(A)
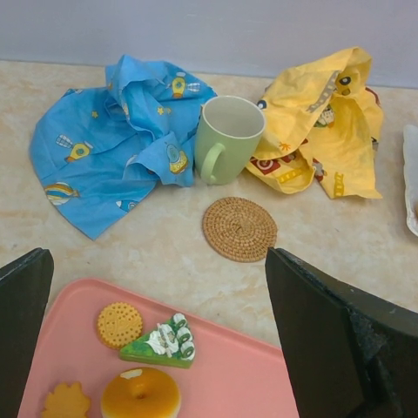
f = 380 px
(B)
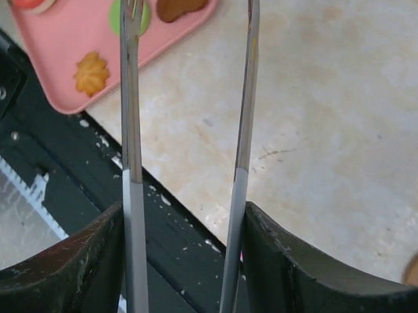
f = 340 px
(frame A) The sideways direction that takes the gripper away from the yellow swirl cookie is right.
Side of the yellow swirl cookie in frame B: left.
